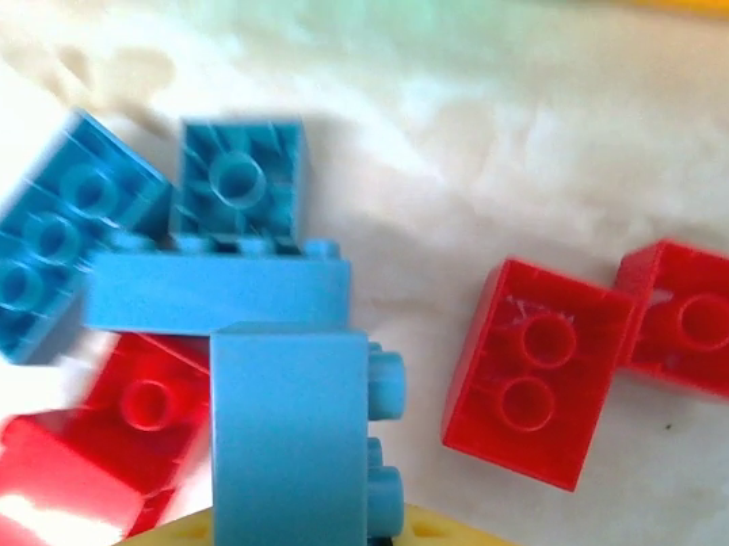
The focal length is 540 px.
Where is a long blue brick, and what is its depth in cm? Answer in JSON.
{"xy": [160, 291], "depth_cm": 12.7}
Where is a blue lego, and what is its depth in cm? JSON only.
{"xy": [15, 285], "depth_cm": 14.3}
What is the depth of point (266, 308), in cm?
12.4
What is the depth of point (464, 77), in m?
0.15
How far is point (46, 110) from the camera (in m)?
0.17
